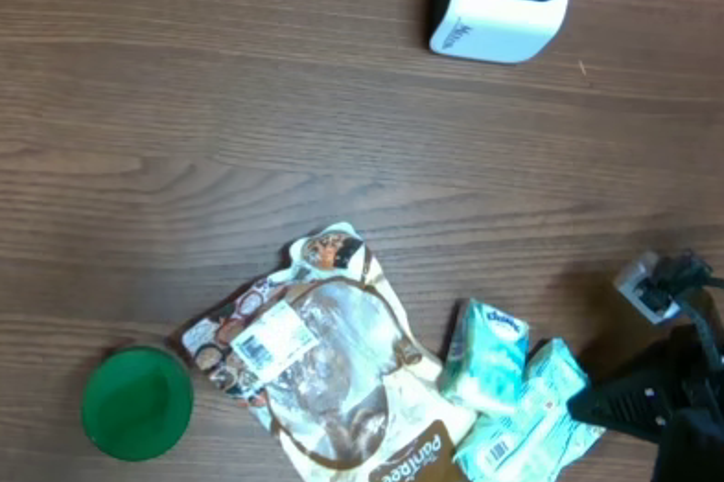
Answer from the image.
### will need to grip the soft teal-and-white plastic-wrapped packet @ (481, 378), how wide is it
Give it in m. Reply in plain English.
From the image, the width of the soft teal-and-white plastic-wrapped packet @ (481, 378) is estimated at 0.05 metres.

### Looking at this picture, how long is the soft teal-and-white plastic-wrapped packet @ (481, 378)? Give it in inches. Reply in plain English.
The actual length of the soft teal-and-white plastic-wrapped packet @ (481, 378) is close to 3 inches.

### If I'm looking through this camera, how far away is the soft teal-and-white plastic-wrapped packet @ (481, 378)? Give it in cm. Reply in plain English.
The z-distance from the camera to the soft teal-and-white plastic-wrapped packet @ (481, 378) is 42 centimetres.

